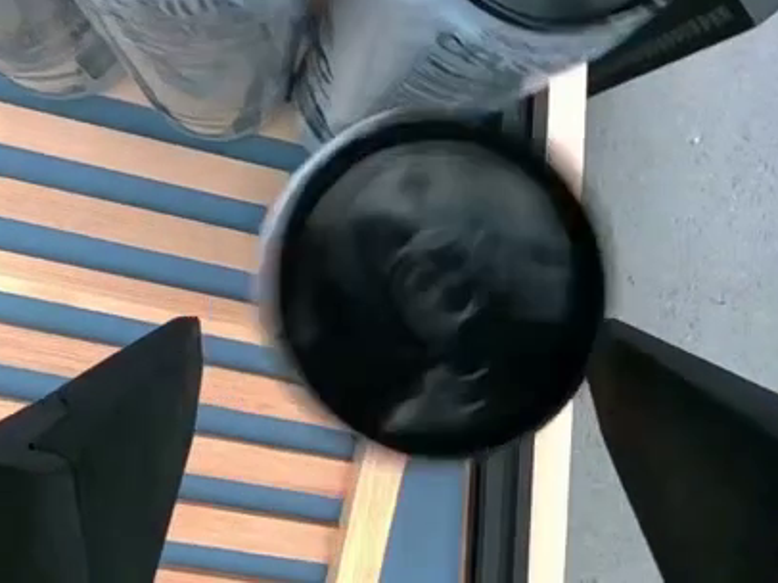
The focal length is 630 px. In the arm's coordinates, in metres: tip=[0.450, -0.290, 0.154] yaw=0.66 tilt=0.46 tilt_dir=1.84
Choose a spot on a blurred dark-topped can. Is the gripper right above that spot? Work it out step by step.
Blurred dark-topped can: pixel (432, 284)
Spot straight below the gripper: (399, 347)
Gap right in the image ≈ 0.001 m
Gap up in the image ≈ 0.011 m
Image right, in the arm's axes = (cos(yaw), sin(yaw)) = (cos(0.66), sin(0.66)) = (0.790, 0.613)
Image up, in the arm's axes = (-sin(yaw), cos(yaw)) = (-0.613, 0.790)
Move = gap right × image right + gap up × image up = 0.001 × (0.790, 0.613) + 0.011 × (-0.613, 0.790) = (-0.006, 0.009) m
Goal = tip + move = (0.450, -0.290) + (-0.006, 0.009) = (0.444, -0.281) m
Distance to move = √((-0.006)² + 0.009²) = 0.011 m
Lined up (within 0.02 m)? 0.011 < 0.02, so yes
